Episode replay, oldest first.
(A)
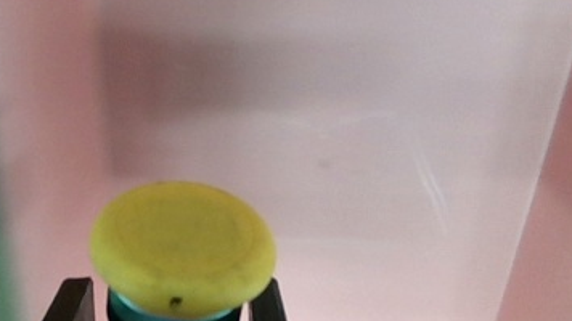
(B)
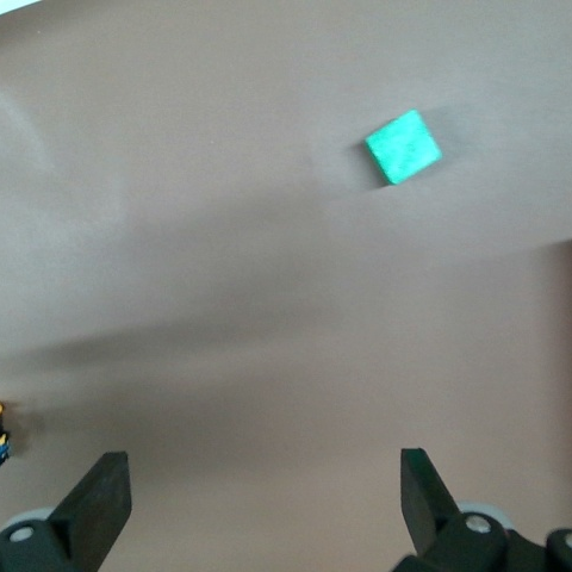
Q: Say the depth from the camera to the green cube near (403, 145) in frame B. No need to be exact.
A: About 40 cm.
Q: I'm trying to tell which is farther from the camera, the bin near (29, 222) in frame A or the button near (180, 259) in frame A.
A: The bin is further.
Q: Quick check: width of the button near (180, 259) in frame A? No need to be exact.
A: 4 cm
